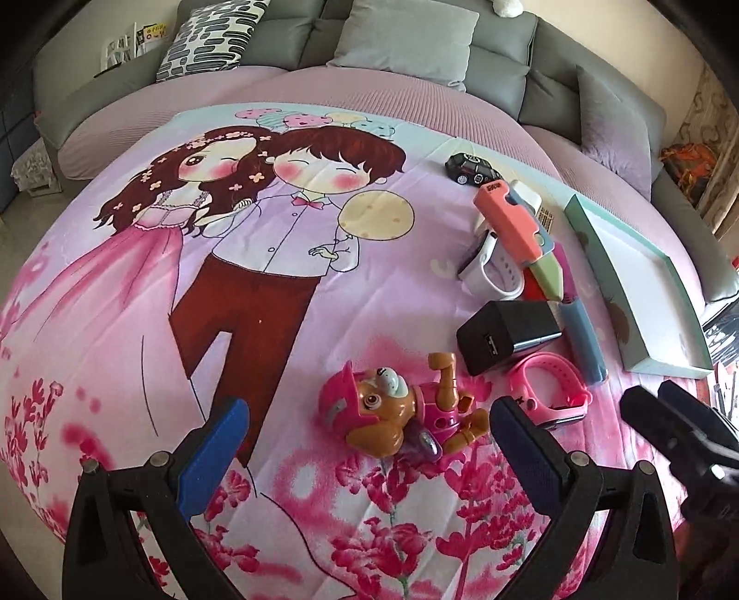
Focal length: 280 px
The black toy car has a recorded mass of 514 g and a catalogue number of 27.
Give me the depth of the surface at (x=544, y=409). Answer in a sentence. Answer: The surface at (x=544, y=409) is at a depth of 13 cm.
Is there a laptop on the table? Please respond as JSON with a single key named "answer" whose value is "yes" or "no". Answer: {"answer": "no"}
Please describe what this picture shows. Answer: A robotic gripper is positioned over a table covered with a pink illustrated cloth, on which lie a toy dog, a toy car, watches and other small items, with a grey and pink sofa behind it.
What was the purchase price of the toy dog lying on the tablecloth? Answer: The photo does not show what the toy dog cost, so I cannot tell.
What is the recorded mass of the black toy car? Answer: 514 g
